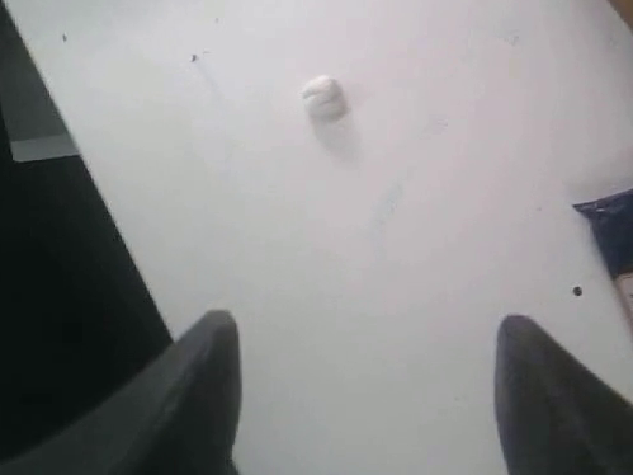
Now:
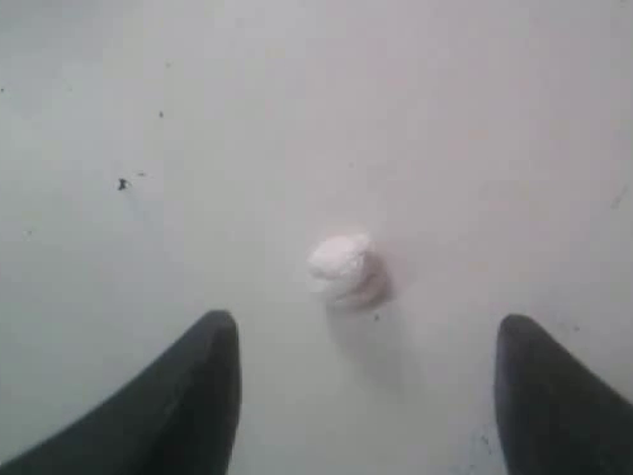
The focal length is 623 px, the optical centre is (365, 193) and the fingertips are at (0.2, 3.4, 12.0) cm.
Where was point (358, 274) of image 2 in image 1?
[329, 90]
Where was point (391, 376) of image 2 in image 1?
[348, 154]
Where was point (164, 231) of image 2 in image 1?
[218, 82]
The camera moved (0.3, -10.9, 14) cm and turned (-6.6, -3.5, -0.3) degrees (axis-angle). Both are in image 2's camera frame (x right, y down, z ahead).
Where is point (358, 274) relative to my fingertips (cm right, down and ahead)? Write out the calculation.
In image 1: (329, 90)
Lens distortion: small
Without the rotation = (329, 90) rotated by (6.6, 3.5, 0.3) degrees = (367, 15)
Parallax in y = 15 - 274 = -259 px
Pixels from centre = 15 - 193 = -178 px
Depth = (focal length * move down - pixels from centre * move ahead) / parallax = (623 * (-10.9) - (-178) * 14) / (-259) = (-6790.7 - (-2492)) / (-259) = -4298.7 / (-259) = 16.6 cm
Right of the camera = (x - centre x) * depth / focal length = (358 - 365) * 16.6 / 623 = -0.2 cm
Down from the camera = (y - centre y) * depth / focal length = (274 - 193) * 16.6 / 623 = 2.2 cm
From the fingertips = (right, down, depth) - fingertips = (-0.2, 2.2, 16.6) - (0.2, 3.4, 12.0) = (-0.4, -1.2, 4.6) cm
Between the fingers? no
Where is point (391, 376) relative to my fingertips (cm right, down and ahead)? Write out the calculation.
In image 1: (348, 154)
Lens distortion: small
Without the rotation = (348, 154) rotated by (6.6, 3.5, 0.3) degrees = (387, 81)
Parallax in y = 81 - 376 = -295 px
Pixels from centre = 81 - 193 = -112 px
Depth = (focal length * move down - pixels from centre * move ahead) / parallax = (623 * (-10.9) - (-112) * 14) / (-295) = (-6790.7 - (-1568)) / (-295) = -5222.7 / (-295) = 17.7 cm
Right of the camera = (x - centre x) * depth / focal length = (391 - 365) * 17.7 / 623 = 0.7 cm
Down from the camera = (y - centre y) * depth / focal length = (376 - 193) * 17.7 / 623 = 5.2 cm
From the fingertips = (right, down, depth) - fingertips = (0.7, 5.2, 17.7) - (0.2, 3.4, 12.0) = (0.5, 1.8, 5.7) cm
Between the fingers? no
